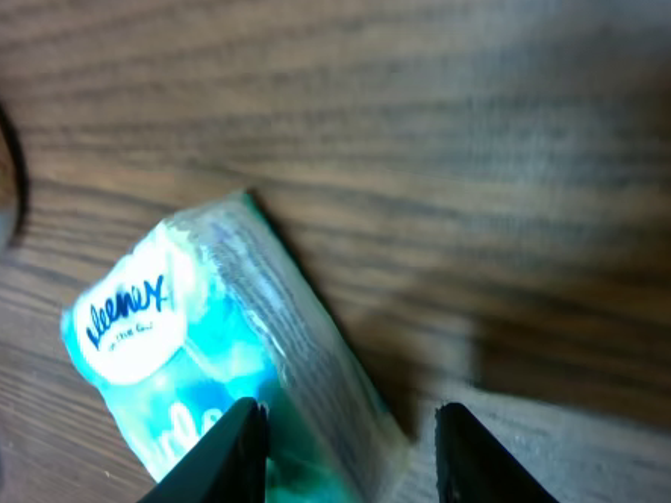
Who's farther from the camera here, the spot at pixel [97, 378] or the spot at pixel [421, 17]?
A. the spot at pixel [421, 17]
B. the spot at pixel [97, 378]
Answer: B. the spot at pixel [97, 378]
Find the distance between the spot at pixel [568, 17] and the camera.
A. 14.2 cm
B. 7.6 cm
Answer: B. 7.6 cm
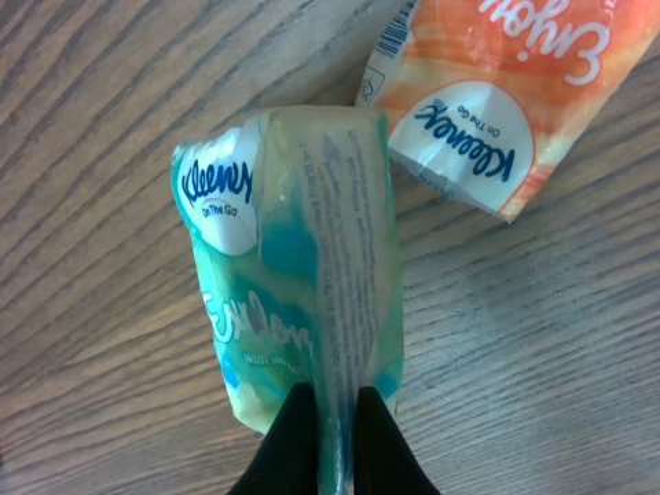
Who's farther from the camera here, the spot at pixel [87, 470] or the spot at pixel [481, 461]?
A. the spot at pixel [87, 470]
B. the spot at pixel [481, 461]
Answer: A. the spot at pixel [87, 470]
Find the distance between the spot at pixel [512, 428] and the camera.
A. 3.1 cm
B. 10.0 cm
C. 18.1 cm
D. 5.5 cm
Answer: C. 18.1 cm
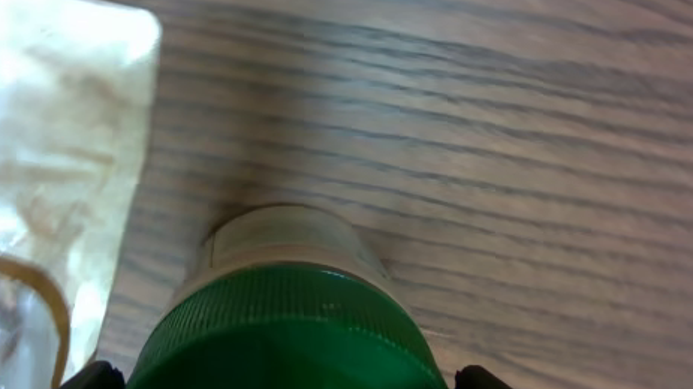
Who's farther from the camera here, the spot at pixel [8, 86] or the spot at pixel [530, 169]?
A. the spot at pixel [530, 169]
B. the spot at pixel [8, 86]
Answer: A. the spot at pixel [530, 169]
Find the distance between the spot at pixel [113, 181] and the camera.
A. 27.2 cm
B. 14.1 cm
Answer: B. 14.1 cm
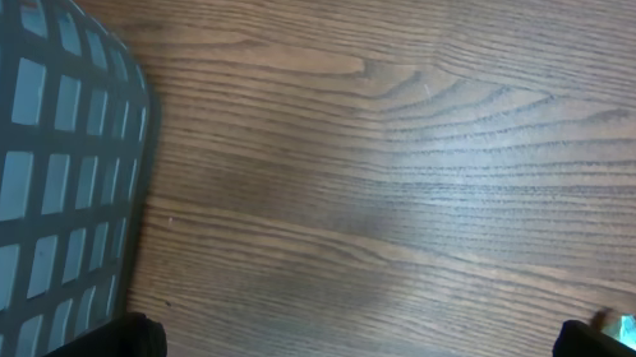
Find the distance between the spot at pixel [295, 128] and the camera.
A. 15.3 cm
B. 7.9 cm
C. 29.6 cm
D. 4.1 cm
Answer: C. 29.6 cm
